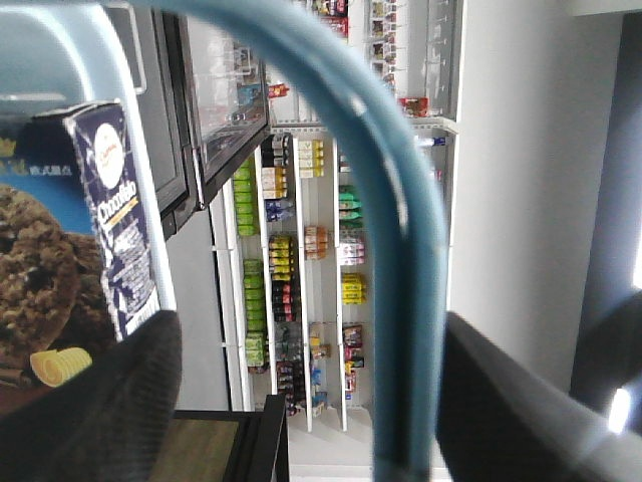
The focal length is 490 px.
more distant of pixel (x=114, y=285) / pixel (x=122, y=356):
pixel (x=114, y=285)
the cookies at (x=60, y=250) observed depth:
180 mm
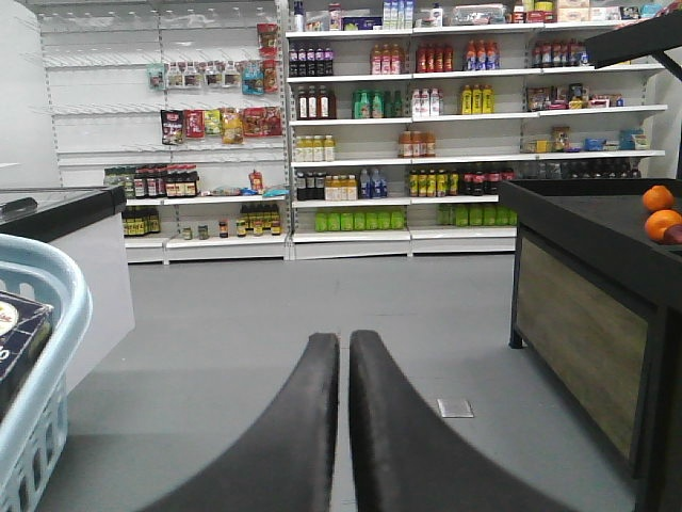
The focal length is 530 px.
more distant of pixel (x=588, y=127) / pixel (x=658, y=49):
pixel (x=588, y=127)
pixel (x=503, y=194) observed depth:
2173 mm
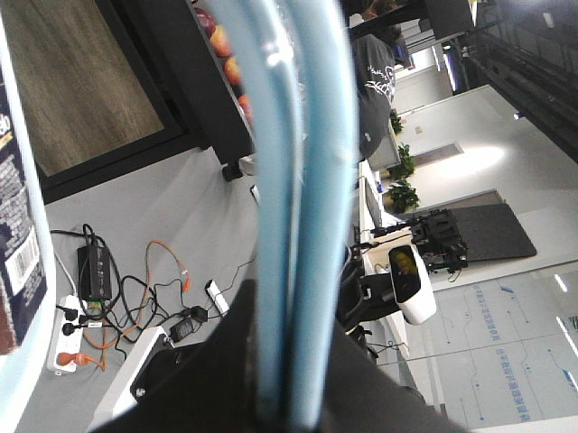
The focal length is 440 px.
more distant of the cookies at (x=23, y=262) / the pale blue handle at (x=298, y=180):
the cookies
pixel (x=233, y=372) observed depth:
74 mm
